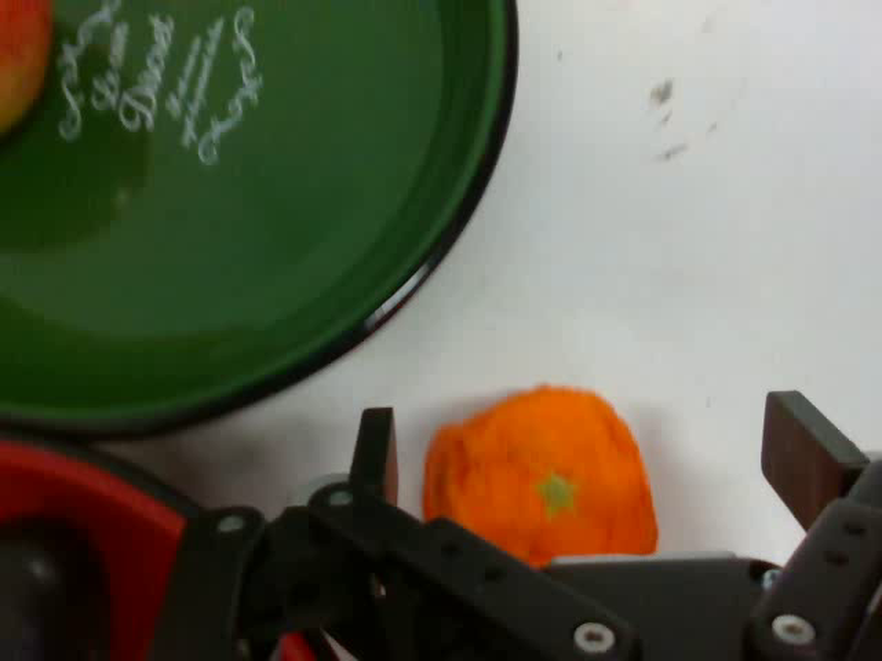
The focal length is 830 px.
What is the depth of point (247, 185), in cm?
24.9
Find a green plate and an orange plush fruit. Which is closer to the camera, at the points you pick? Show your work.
Green plate: at (240, 178), depth: about 25.0 cm
Orange plush fruit: at (543, 475), depth: about 18.1 cm
Depths: 18.1 < 25.0
Answer: orange plush fruit
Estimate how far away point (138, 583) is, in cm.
20.6
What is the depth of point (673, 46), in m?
0.27
